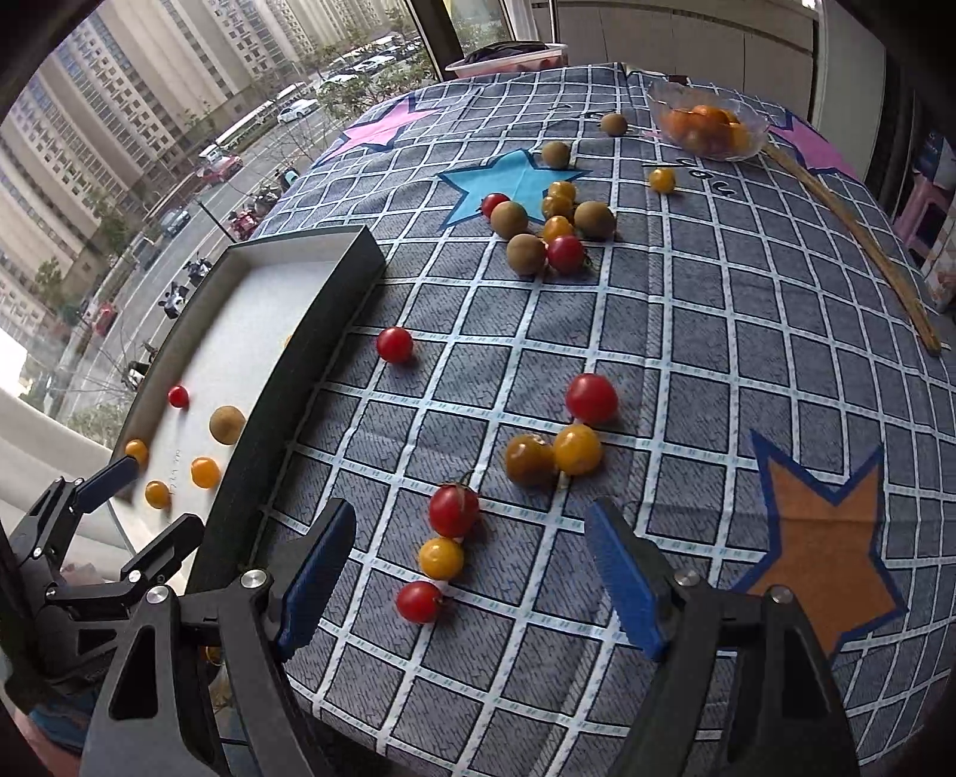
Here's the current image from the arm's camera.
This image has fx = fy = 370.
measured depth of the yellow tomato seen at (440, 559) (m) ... 0.145
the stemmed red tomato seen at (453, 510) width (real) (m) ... 0.021
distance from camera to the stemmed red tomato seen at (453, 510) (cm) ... 14.9
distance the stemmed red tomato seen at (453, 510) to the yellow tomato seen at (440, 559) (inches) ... 0.9
